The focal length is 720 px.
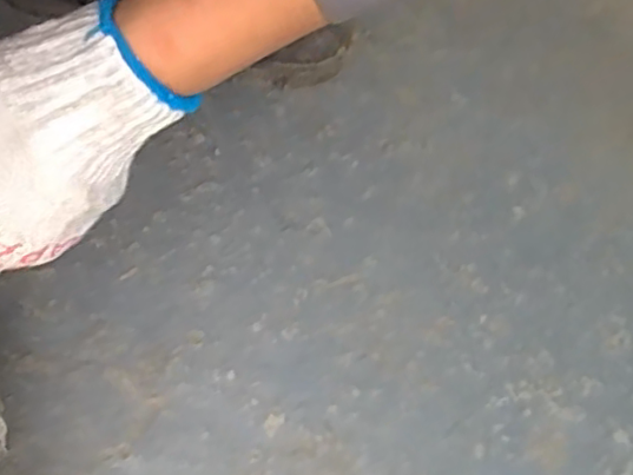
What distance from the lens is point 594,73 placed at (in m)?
0.540

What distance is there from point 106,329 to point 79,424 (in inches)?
2.23

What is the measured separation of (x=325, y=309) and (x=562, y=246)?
0.150 meters

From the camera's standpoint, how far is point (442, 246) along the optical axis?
43.4 cm

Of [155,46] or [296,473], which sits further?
[296,473]

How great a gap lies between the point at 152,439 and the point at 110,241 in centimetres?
12.5

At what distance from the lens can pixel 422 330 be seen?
15.69 inches

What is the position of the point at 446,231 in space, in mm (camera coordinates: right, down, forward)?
(78, -2, 442)

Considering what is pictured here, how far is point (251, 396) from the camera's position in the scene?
364 millimetres

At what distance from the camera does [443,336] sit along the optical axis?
396 mm

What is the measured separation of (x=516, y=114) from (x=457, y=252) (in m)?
0.129

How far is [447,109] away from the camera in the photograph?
0.507 m

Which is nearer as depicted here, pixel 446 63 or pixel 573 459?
pixel 573 459

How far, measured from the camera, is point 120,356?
371 mm

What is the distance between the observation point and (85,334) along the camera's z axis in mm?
379

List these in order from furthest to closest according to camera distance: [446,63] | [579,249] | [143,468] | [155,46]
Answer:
[446,63]
[579,249]
[143,468]
[155,46]

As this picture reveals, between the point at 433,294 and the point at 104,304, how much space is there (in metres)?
0.186

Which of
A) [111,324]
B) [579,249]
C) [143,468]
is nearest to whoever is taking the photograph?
[143,468]

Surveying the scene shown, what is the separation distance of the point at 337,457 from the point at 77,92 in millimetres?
210

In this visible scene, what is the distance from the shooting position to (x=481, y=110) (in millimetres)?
509

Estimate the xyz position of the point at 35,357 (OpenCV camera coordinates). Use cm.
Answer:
(-14.9, 6.4, 36.6)

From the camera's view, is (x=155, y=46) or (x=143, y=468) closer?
(x=155, y=46)

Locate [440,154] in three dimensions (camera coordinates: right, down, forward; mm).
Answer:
(79, -51, 478)
